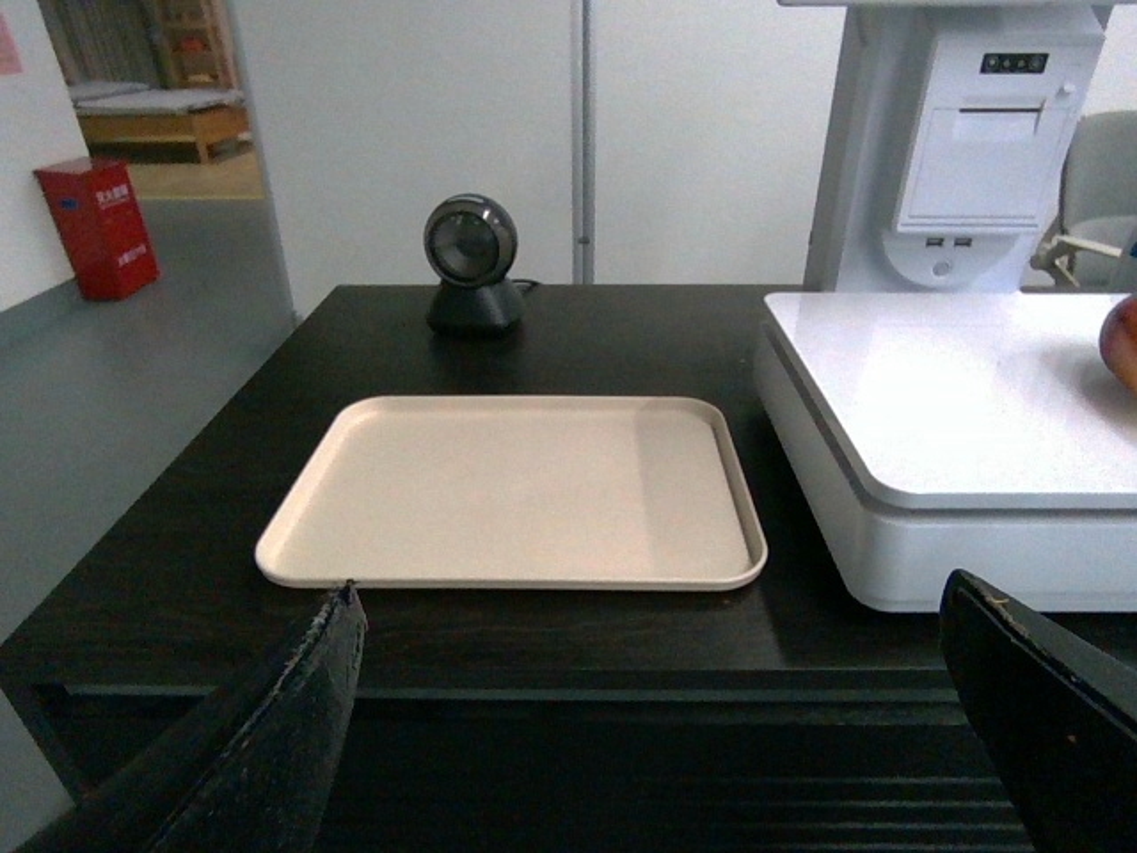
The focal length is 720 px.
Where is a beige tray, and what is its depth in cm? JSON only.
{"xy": [555, 493], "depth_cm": 49.5}
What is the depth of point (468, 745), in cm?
38.2
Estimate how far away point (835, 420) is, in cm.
40.4
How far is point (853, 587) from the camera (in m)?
0.378
